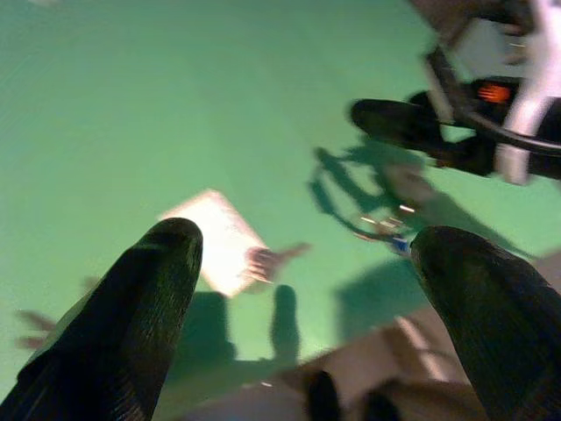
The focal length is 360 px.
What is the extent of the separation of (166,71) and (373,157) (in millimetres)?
205

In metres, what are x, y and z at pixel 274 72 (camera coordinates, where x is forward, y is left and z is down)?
(0.353, 0.008, -0.138)

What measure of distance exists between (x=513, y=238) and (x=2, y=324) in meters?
0.382

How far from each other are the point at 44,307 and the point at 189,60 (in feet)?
0.801

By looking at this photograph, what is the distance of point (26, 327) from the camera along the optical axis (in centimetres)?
19.8

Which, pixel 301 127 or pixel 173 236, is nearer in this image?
pixel 173 236

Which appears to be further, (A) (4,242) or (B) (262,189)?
(B) (262,189)

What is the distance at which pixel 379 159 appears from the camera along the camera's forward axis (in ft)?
1.059

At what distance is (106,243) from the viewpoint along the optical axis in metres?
0.231

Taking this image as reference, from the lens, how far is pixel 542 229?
32.6 centimetres

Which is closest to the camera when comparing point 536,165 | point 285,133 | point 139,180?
point 536,165

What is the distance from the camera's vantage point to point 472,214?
315 mm

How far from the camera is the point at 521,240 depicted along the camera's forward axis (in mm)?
314

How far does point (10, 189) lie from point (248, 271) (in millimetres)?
168

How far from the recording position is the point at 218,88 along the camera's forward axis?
1.065 ft

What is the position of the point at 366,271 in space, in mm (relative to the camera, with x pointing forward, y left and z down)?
(265, -63, 45)

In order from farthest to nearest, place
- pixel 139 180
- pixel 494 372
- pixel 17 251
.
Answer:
pixel 139 180 → pixel 17 251 → pixel 494 372

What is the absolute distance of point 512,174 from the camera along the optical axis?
0.185m

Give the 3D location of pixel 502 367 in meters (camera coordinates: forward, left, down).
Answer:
(0.066, -0.041, 0.029)

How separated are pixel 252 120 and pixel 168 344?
0.846 ft

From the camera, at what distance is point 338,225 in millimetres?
278

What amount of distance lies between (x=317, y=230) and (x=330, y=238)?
12mm

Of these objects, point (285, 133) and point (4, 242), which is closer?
point (4, 242)
